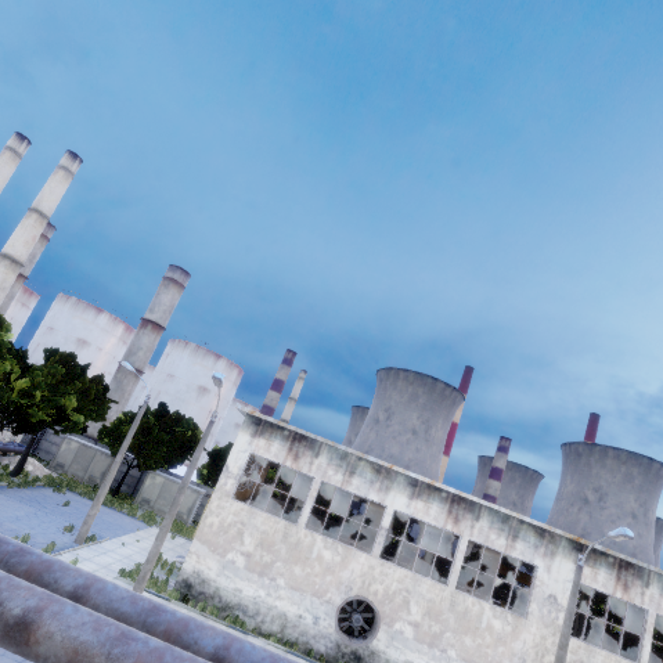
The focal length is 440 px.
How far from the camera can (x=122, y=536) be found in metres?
27.6

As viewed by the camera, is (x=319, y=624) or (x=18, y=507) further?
(x=18, y=507)

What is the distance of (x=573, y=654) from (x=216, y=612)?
696 inches

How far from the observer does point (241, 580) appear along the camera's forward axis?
21.0 m

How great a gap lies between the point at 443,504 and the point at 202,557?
12.8 meters

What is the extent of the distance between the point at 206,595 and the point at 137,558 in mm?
6405

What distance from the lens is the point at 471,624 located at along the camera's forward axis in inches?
835

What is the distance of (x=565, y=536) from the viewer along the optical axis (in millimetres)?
22611

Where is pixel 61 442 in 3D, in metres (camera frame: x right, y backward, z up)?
(-26.13, -40.35, -10.92)

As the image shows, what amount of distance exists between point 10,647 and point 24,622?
10.4 inches

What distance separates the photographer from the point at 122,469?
4343 cm

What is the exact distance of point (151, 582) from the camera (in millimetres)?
20949

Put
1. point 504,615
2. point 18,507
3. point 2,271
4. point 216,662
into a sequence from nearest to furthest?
point 216,662, point 504,615, point 18,507, point 2,271

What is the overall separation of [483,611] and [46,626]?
916 inches

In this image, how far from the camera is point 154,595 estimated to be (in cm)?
1978

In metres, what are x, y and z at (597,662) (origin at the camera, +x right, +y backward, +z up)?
(12.96, -21.12, -16.34)

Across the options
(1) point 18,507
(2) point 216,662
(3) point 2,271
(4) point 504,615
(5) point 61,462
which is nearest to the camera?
(2) point 216,662

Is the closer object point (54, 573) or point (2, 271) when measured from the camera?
point (54, 573)

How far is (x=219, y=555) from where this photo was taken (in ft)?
69.8

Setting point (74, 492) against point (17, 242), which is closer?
point (74, 492)

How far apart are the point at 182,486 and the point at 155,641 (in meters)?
15.2

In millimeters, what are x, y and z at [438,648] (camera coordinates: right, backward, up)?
(5189, -20717, -15669)

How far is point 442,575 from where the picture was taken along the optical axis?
1508 inches
